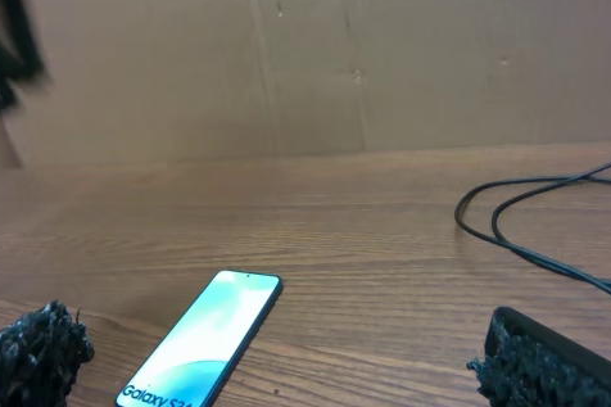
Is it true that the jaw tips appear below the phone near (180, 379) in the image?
No.
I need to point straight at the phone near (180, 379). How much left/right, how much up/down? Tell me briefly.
Move the gripper 8 centimeters left and 21 centimeters down.
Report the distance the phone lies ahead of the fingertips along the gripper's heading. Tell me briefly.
The phone: 15 centimeters.
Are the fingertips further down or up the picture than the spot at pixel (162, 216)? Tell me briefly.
In the picture, the fingertips appear further down.
